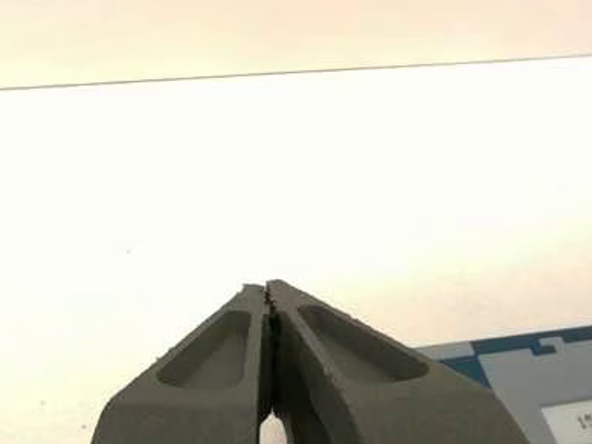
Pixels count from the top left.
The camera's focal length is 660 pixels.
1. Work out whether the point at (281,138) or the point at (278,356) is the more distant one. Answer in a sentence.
The point at (281,138) sits farther back.
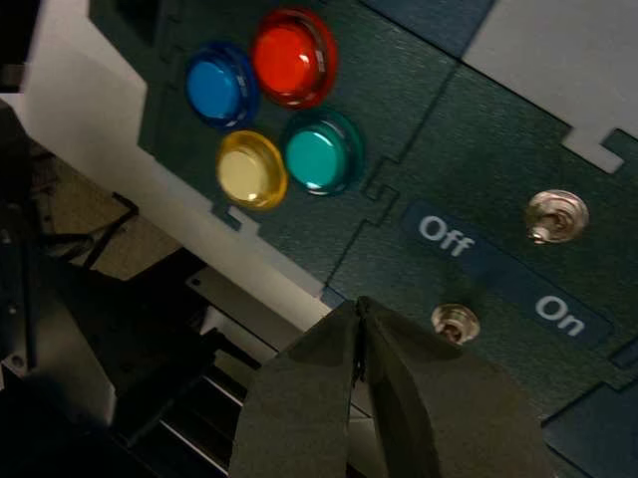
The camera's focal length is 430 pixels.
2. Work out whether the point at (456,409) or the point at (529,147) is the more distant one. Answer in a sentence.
The point at (529,147) sits farther back.
